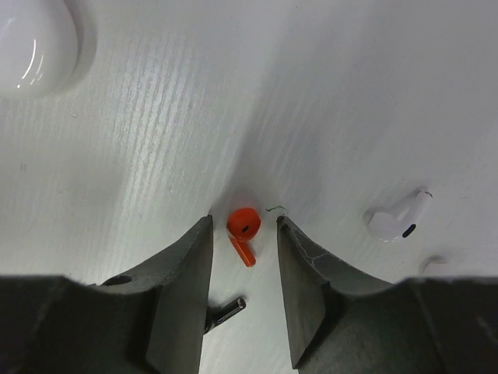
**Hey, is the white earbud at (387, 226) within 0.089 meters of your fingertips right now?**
Yes

